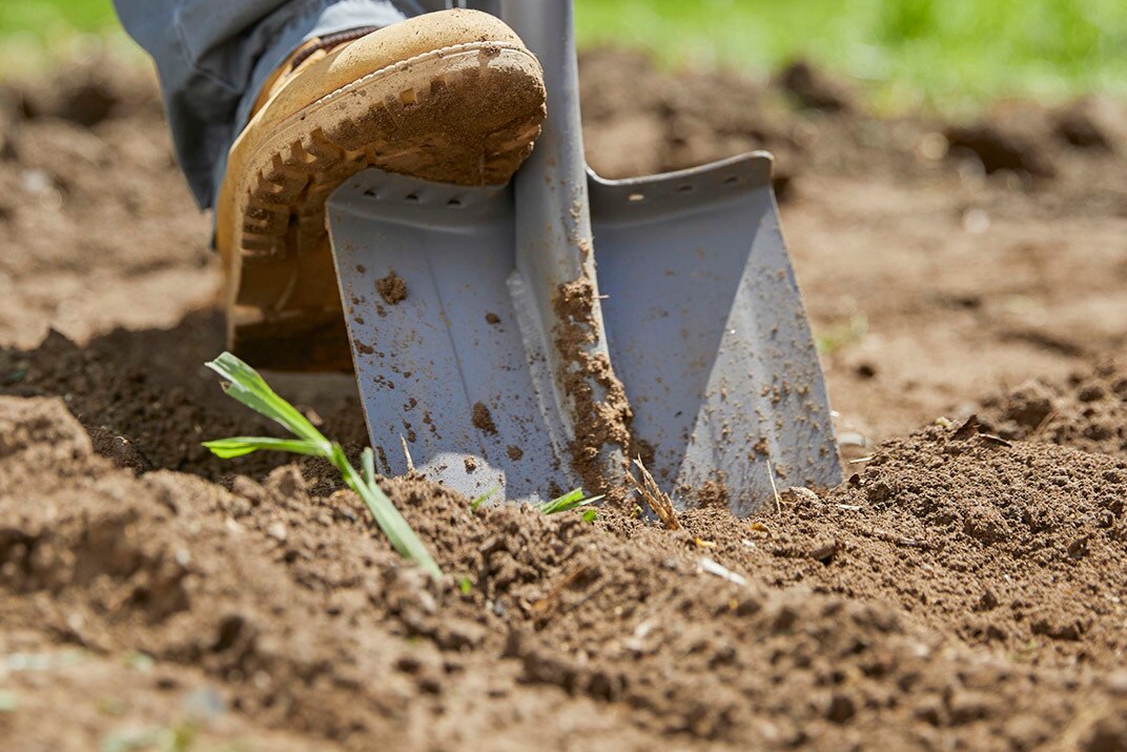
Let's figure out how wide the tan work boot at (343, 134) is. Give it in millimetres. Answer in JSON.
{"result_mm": 119}

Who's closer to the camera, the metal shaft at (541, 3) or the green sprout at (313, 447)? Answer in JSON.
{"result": "green sprout"}

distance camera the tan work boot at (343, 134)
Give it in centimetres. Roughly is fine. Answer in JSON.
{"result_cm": 110}

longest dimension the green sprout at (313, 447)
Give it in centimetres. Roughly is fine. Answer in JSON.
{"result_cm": 14}

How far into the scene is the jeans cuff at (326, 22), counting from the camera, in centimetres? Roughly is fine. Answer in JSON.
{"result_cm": 117}

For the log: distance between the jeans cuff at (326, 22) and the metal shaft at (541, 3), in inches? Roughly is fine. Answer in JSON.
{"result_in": 4}

